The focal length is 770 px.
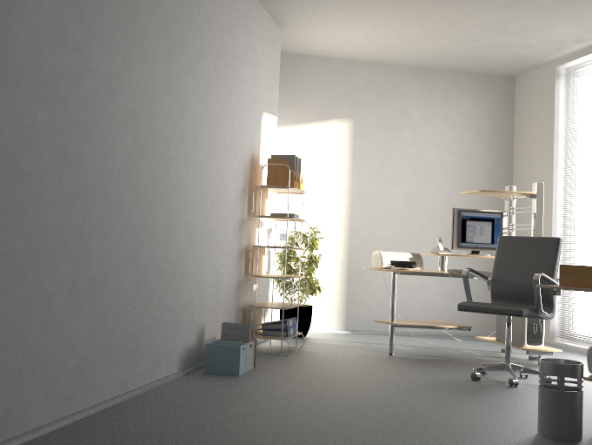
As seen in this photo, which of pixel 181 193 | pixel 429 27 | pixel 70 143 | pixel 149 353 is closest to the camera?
pixel 70 143

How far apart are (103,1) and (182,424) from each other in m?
2.11

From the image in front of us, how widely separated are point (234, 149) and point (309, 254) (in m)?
2.51

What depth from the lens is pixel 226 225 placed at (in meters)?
5.96

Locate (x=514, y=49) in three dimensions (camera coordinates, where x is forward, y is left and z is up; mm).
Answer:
(7837, -2207, 1753)

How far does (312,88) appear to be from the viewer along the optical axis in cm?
838

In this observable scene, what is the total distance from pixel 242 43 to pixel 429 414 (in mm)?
3351

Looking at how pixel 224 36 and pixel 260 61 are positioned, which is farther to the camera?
pixel 260 61

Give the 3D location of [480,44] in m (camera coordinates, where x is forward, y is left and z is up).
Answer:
(7.72, -1.84, 1.77)

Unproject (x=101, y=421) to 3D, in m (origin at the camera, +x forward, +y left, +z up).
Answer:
(3.68, 0.93, -0.94)

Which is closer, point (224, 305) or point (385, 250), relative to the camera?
point (224, 305)

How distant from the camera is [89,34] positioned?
3660mm

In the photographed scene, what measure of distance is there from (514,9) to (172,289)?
3854 mm

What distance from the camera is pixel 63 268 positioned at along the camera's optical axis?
3521 mm

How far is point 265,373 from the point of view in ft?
17.6

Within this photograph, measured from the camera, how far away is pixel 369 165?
8.53m

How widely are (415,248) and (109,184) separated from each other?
525 centimetres

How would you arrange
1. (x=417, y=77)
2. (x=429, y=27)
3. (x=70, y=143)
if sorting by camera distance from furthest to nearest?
(x=417, y=77) → (x=429, y=27) → (x=70, y=143)

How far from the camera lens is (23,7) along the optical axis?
3090mm

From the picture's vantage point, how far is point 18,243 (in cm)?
315

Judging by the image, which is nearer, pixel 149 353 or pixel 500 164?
pixel 149 353

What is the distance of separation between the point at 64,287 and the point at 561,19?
517 cm

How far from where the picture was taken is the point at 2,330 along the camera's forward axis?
10.0ft
